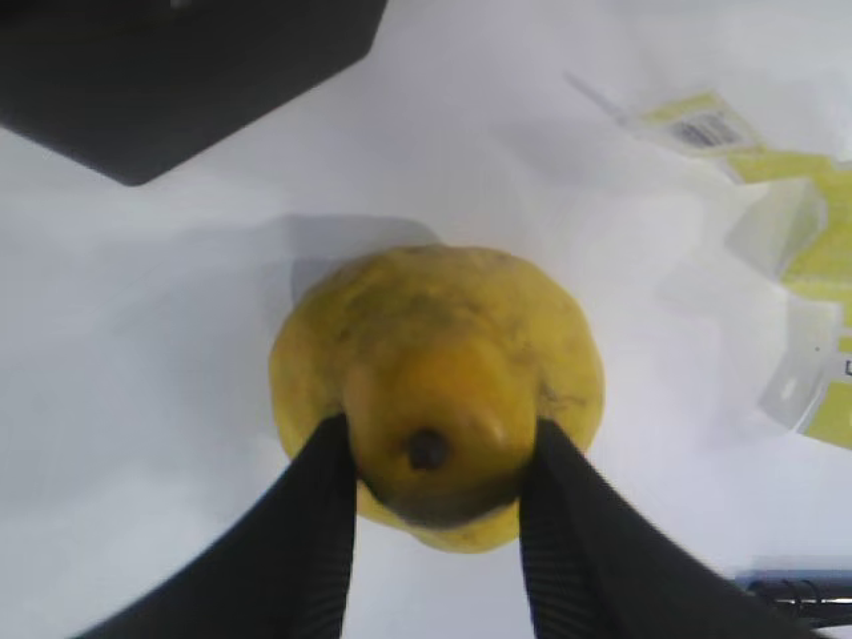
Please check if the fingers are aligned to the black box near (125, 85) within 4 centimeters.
no
